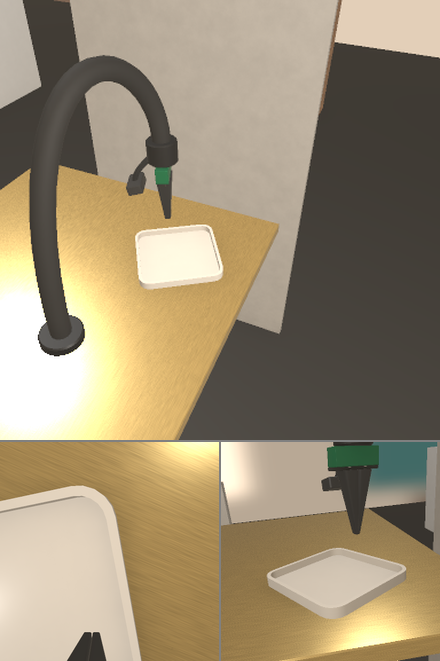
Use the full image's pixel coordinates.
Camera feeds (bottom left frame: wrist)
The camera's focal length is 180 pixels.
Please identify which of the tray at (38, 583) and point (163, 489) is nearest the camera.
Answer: point (163, 489)
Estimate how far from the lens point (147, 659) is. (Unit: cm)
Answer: 17.4 centimetres
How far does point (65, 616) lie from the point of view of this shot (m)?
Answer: 0.164 metres
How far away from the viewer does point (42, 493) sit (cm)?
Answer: 12.3 centimetres
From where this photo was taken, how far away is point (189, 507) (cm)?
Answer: 13.6 centimetres
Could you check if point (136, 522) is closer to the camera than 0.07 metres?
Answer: no
